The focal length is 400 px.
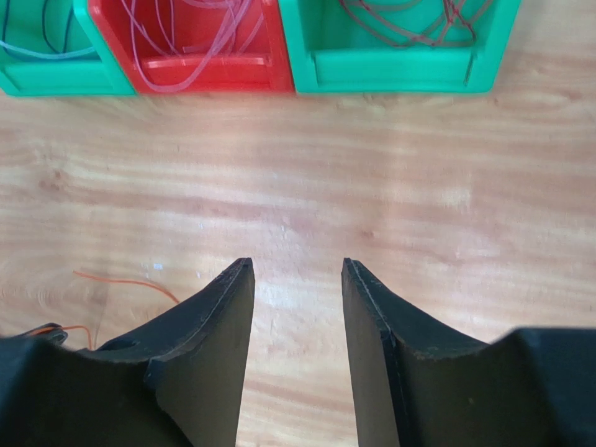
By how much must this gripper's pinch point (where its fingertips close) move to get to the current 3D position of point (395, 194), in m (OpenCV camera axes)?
(0.070, -0.038, 0.135)

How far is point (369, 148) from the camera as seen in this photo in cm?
28.6

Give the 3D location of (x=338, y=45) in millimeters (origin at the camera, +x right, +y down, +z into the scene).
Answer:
(28, -126, 280)

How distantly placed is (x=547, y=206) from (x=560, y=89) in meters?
0.075

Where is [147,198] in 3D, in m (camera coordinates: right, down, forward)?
(-0.126, -0.021, 0.334)

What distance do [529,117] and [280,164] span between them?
0.171 metres

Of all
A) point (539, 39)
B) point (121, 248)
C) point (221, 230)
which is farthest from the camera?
point (121, 248)

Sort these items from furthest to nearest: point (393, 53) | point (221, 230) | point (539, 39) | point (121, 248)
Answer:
point (121, 248) → point (221, 230) → point (539, 39) → point (393, 53)

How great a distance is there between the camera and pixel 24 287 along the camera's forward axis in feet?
1.232

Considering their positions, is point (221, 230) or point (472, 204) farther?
point (221, 230)

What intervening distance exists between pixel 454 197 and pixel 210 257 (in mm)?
191

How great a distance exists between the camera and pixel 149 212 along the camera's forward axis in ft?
1.097

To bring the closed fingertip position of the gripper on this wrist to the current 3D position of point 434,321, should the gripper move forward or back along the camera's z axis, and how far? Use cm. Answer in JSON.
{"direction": "back", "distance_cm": 6.2}

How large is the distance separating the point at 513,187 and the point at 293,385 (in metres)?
0.217

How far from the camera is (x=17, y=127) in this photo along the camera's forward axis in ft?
1.181

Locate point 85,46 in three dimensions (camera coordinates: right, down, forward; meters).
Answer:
(-0.178, -0.147, 0.330)

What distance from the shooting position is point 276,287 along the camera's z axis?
1.027 feet

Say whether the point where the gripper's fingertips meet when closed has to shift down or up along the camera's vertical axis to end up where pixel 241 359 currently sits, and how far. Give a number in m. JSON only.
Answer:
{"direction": "down", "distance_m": 0.022}

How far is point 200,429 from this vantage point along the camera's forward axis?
73 millimetres

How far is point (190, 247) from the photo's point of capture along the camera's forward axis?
1.076 feet

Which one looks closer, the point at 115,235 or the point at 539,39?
the point at 539,39

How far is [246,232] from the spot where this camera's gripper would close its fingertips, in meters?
0.170

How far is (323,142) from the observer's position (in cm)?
29.3

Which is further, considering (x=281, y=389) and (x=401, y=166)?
(x=281, y=389)

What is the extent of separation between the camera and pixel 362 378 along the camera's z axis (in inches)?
3.85

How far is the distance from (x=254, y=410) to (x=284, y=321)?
0.081m

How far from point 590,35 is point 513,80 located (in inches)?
1.96
